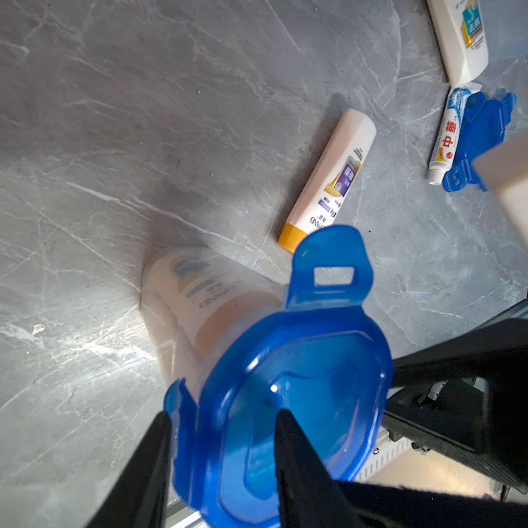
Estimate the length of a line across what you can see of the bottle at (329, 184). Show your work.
Physical size ≈ 3.3 cm
Edges: (311, 174), (346, 193)
Size in pixels = sqrt((346 - 311)^2 + (193 - 174)^2) = 40 px
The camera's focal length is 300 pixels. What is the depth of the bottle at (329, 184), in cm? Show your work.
Distance from the camera = focal length * physical size / size in pixels = 300 * 3.3 / 40 = 24.8 cm
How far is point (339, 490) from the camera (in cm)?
6.4
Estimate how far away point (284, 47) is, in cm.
22.2
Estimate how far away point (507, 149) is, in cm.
6.7
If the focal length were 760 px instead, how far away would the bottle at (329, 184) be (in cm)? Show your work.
Distance from the camera = focal length * physical size / size in pixels = 760 * 3.3 / 40 = 62.7 cm
